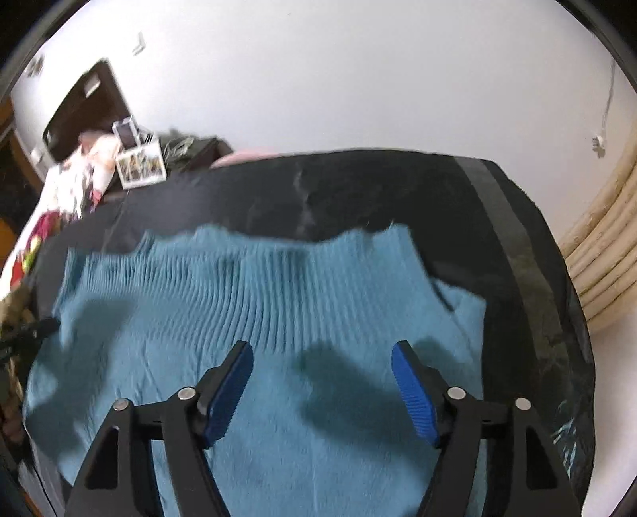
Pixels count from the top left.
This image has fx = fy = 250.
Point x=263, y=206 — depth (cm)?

~25.1 centimetres.

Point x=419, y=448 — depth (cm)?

~10.8 centimetres.

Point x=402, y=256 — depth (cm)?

~17.8 centimetres.

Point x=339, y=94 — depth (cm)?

~54.2 centimetres.

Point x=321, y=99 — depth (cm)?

~56.9 centimetres.

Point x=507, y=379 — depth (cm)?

~13.9 centimetres.

